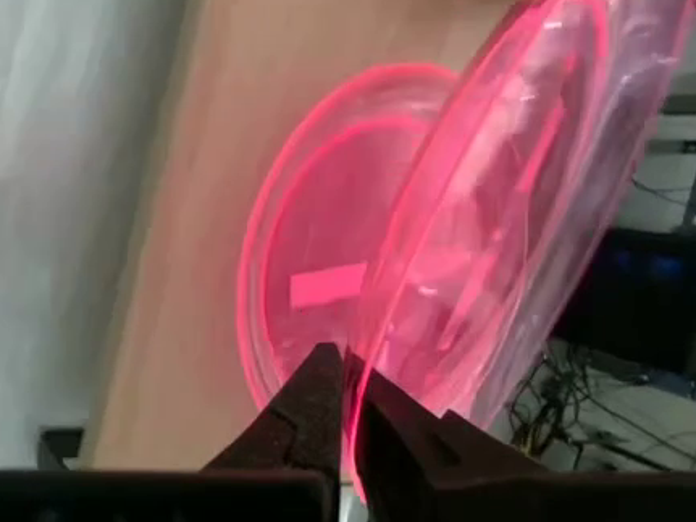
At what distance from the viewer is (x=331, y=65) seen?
0.581 ft

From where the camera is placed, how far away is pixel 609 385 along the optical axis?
241.8 centimetres

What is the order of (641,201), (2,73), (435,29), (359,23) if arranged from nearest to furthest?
(2,73), (359,23), (435,29), (641,201)

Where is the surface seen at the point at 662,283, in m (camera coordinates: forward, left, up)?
(2.026, -1.122, -0.084)

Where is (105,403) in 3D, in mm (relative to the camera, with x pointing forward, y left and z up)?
(147, 72, -42)

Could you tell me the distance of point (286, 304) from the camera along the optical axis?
0.182 m

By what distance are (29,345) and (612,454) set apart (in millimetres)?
2815

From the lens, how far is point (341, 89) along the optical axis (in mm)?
182

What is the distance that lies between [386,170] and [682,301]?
6.928 feet

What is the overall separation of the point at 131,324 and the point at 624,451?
286.8 centimetres

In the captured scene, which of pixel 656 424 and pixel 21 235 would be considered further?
pixel 656 424

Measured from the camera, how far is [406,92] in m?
0.202

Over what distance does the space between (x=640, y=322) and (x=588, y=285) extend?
23.3 centimetres

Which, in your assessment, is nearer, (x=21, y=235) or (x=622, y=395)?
(x=21, y=235)

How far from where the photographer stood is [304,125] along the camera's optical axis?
0.572 feet

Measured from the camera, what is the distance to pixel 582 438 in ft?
8.040

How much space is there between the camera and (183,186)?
0.150m

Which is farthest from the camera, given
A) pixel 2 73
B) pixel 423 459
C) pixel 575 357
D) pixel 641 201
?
pixel 641 201

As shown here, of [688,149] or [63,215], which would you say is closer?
[63,215]

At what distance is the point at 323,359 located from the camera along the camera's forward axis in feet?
0.317

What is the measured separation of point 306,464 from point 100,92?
157 millimetres

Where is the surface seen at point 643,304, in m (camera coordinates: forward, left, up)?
(2.053, -1.072, -0.162)

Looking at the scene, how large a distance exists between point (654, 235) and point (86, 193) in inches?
90.01
